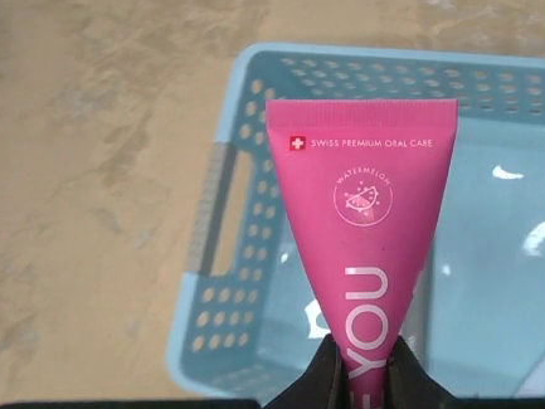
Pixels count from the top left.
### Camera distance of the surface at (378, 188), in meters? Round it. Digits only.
0.12

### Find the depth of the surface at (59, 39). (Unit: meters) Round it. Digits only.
0.55

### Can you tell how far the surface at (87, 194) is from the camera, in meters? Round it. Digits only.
0.50

